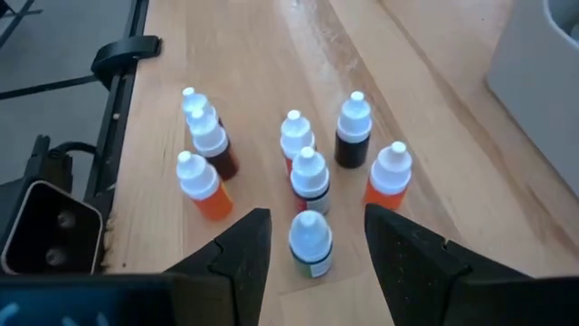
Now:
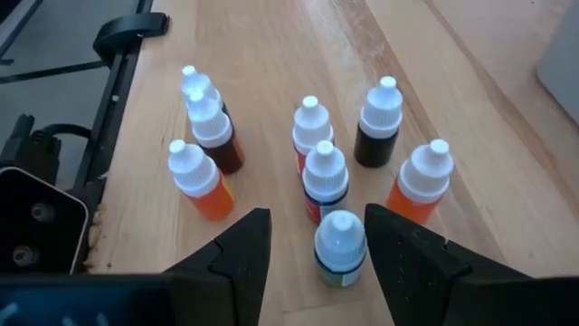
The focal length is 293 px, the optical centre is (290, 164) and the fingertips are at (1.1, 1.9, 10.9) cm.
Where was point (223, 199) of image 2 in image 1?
[222, 201]
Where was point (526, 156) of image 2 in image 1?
[478, 150]
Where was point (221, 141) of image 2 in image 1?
[219, 151]
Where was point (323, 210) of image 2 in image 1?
[310, 205]
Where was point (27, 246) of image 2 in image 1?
[56, 249]
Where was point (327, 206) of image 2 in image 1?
[313, 201]
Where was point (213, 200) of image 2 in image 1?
[214, 202]
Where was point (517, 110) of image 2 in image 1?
[470, 112]
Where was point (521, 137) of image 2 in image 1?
[474, 135]
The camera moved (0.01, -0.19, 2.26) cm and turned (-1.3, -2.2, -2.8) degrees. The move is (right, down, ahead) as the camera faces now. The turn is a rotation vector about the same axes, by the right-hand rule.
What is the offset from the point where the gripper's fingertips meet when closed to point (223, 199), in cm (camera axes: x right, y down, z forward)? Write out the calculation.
In image 1: (222, 201)
Lens distortion: small
Corrected for the turn = (222, 201) rotated by (1.3, 2.2, 2.8) degrees = (232, 191)
Parallax in x = 232 - 223 = 9 px, too small to triangulate
Depth by eye ~ 13.4 cm
Right of the camera = (x - centre x) * depth / focal length = (223 - 290) * 13.4 / 293 = -3.1 cm
Down from the camera = (y - centre y) * depth / focal length = (199 - 164) * 13.4 / 293 = 1.6 cm
Offset = (right, down, depth) - fingertips = (-3.1, 1.6, 13.4) - (1.1, 1.9, 10.9) = (-4.2, -0.3, 2.5) cm
Would closing now pinch that exact spot? no
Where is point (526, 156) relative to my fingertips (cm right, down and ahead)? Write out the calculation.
In image 1: (478, 150)
Lens distortion: small
Corrected for the turn = (478, 150) rotated by (1.3, 2.2, 2.8) degrees = (495, 153)
Parallax in x = 495 - 526 = -31 px
Pixels from centre = 495 - 290 = 205 px
Depth = (focal length * move right - pixels from centre * move ahead) / parallax = (293 * 0.01 - 205 * 2.26) / (-31) = (2.93 - 463.3) / (-31) = -460.37 / (-31) = 14.9 cm
Right of the camera ~ 12.2 cm
Down from the camera ~ -0.4 cm
Offset = (right, down, depth) - fingertips = (12.2, -0.4, 14.9) - (1.1, 1.9, 10.9) = (11.1, -2.3, 4.0) cm
Would closing now pinch that exact spot? no
